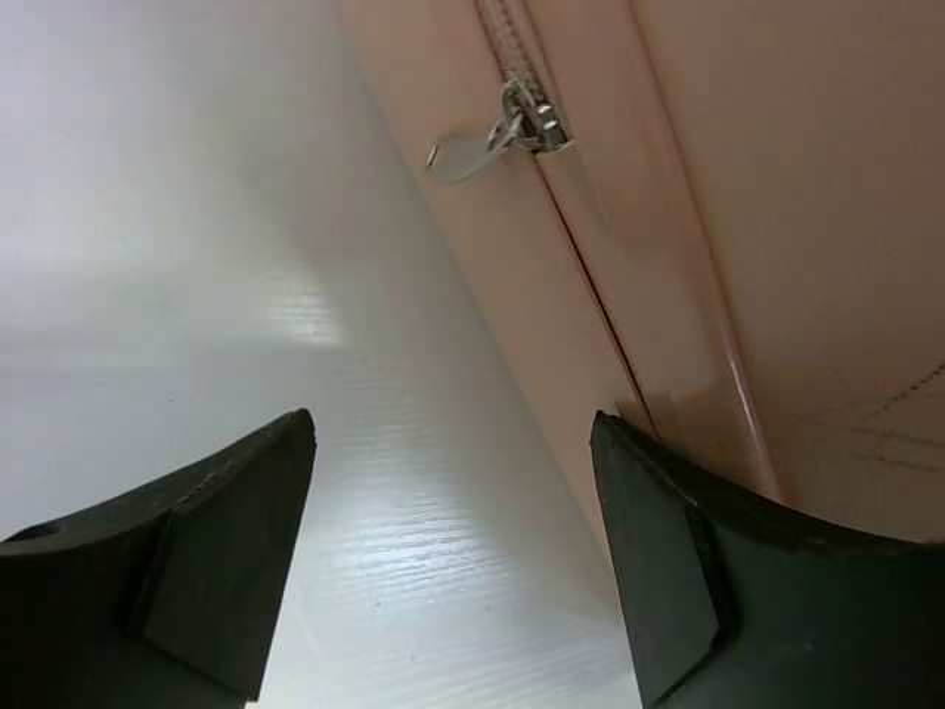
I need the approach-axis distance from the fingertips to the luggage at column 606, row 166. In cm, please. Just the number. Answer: 1.8
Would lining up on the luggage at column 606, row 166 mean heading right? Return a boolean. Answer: true
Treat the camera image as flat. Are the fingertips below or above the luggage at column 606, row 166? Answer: below
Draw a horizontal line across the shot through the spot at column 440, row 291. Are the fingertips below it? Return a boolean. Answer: true
